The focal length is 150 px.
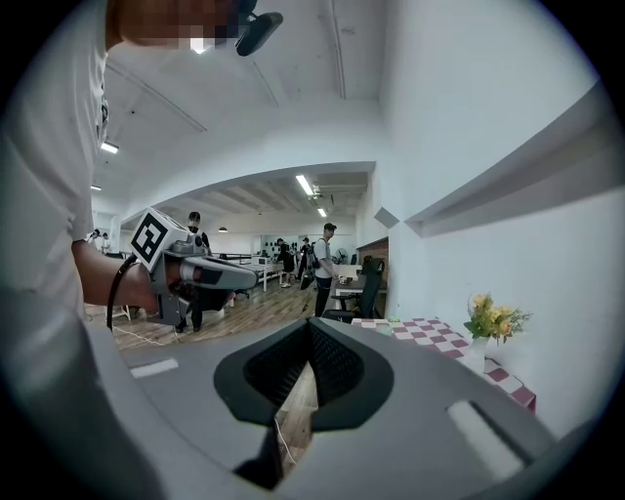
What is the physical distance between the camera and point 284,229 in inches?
205.36

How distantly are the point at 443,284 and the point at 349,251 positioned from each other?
14.326 ft

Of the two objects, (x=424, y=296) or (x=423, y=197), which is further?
(x=424, y=296)

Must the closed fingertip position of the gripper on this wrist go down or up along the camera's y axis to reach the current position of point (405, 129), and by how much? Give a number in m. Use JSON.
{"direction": "up", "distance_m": 1.009}

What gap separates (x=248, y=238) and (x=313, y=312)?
12.610 feet

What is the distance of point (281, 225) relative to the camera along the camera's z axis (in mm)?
5236

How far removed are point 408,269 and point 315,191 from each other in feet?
10.621

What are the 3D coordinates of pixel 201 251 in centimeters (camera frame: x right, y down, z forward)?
(-20.1, 0.2, 23.0)

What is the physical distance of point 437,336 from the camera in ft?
1.942

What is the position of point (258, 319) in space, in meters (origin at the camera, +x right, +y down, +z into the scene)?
(-0.997, 1.268, 2.455)

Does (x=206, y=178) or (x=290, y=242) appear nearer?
(x=206, y=178)

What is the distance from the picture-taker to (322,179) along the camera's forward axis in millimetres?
3478

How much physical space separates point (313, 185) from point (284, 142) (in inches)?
79.75

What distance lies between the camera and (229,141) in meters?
1.789

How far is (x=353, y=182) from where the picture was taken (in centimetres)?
342.5

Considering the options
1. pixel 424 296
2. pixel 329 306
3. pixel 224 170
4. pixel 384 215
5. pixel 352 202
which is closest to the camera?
pixel 424 296

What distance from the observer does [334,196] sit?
4.544 metres

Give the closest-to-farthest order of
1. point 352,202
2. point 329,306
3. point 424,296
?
point 424,296, point 329,306, point 352,202

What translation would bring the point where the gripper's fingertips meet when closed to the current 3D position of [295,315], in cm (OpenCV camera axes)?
(-33.7, 122.3, 260.9)

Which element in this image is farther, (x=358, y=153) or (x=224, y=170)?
(x=224, y=170)

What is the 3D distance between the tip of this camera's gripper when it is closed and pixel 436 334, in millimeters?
949

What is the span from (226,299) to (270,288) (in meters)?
4.864

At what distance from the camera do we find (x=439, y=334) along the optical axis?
0.602 metres

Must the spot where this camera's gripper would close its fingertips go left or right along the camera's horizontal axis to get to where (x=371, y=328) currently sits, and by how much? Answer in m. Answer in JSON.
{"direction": "right", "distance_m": 0.356}

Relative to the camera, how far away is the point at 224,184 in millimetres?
1882

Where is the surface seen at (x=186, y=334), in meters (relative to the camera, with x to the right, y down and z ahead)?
(-1.904, 1.264, 1.627)

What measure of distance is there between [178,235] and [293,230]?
16.619 feet
